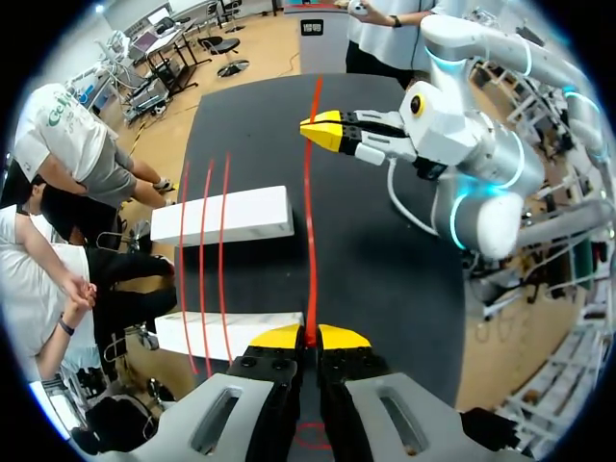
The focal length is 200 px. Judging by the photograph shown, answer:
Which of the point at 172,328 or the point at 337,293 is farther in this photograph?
the point at 337,293

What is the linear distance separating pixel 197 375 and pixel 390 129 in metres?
0.620

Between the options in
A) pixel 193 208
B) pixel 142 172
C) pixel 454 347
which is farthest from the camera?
pixel 142 172

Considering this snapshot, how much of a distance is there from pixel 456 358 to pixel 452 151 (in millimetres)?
493

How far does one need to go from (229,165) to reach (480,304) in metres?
1.388

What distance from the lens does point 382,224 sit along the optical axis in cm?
41.8

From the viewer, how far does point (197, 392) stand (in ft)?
0.135

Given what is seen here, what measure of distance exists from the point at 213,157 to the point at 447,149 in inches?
19.90

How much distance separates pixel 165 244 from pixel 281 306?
1350mm

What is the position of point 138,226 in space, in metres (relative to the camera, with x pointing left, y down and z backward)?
(1.410, -0.089, -1.200)

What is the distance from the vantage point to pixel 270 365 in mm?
62

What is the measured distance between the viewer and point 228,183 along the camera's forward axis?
0.440 metres

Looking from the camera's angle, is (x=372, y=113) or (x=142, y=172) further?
(x=142, y=172)

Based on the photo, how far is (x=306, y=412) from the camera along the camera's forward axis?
340mm

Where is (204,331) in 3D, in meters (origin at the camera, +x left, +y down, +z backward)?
(0.176, 0.153, -0.273)

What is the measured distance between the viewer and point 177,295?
0.397 metres

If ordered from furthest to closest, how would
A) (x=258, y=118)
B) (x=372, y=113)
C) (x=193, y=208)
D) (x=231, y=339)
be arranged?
(x=258, y=118) → (x=193, y=208) → (x=231, y=339) → (x=372, y=113)

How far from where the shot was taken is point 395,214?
0.422m

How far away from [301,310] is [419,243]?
291 mm

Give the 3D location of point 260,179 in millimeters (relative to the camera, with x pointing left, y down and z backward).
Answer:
(118, -132, -440)

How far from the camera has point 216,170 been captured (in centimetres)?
44.7

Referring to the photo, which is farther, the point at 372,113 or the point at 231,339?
the point at 231,339

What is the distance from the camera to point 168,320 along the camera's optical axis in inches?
10.98
